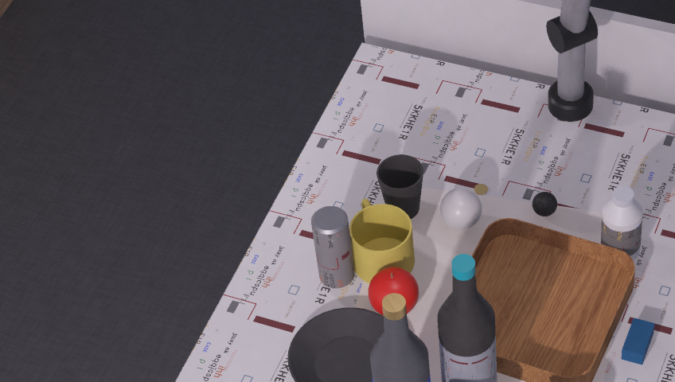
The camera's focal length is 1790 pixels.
Tell me the distance from the camera to the surface at (222, 232).
A. 6.23 m
B. 3.60 m
B
From the camera, how far is the surface at (559, 302)?
A. 2.58 m
B. 1.18 m
A
1.1 m — is the tray seen at (551, 299) closer than that to the camera?
A. No
B. Yes
A
Compare the bottle seen at (622, 222) with the surface at (357, 1): which one is closer to the camera?
A. the bottle seen at (622, 222)
B. the surface at (357, 1)
A
